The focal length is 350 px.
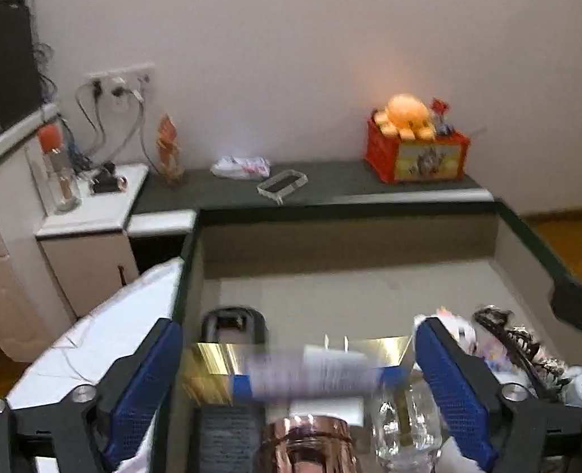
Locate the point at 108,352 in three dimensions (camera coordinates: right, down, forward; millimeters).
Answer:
(-130, 84, 214)

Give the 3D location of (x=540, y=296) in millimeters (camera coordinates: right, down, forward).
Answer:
(201, 50, 225)

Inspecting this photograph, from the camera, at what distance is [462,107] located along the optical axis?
1.22 m

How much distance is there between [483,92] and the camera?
1181 mm

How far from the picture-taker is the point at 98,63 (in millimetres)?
913

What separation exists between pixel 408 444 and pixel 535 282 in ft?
0.59

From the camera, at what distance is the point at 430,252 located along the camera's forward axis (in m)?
0.30

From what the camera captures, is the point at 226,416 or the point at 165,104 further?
the point at 165,104

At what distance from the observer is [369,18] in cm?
97.7

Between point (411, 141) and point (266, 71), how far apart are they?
516 mm

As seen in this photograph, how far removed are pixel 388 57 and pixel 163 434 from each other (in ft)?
4.07

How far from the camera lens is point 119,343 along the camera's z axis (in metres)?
0.22

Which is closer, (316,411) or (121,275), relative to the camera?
(316,411)

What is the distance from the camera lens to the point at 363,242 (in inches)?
11.31

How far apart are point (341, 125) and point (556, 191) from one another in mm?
1400

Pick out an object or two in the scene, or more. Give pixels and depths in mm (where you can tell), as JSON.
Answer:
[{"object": "dark green tray", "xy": [343, 229], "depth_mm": 282}, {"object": "clear glass bottle", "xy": [403, 433]}, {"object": "rose-gold jar", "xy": [310, 467], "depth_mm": 121}, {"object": "black brush", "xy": [225, 455], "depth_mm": 151}]

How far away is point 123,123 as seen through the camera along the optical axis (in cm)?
103.8

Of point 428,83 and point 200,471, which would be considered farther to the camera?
point 428,83
